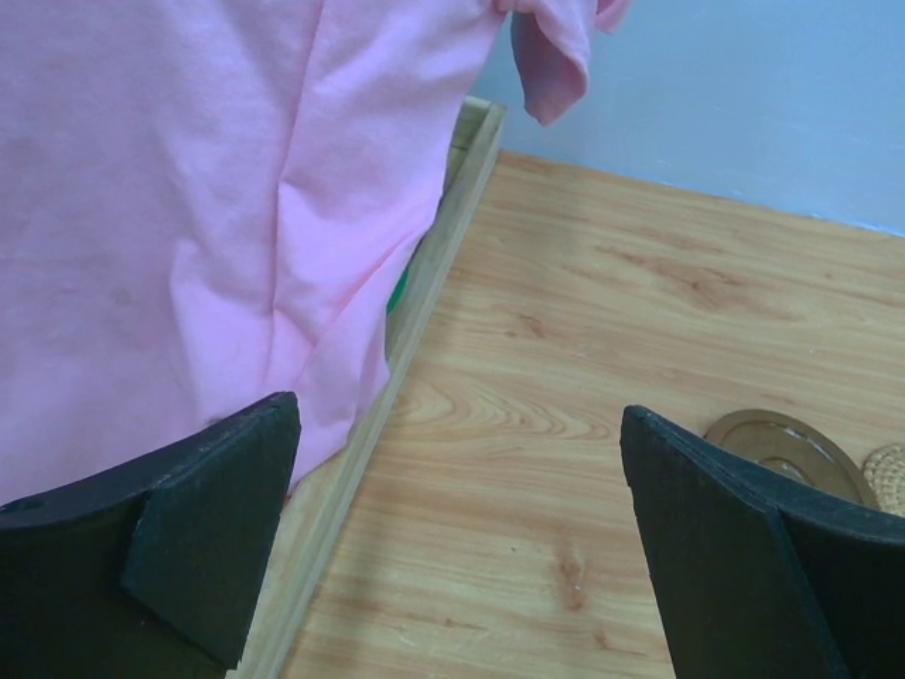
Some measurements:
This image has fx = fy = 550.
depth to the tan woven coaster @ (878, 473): 35.4 cm
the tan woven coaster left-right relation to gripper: right
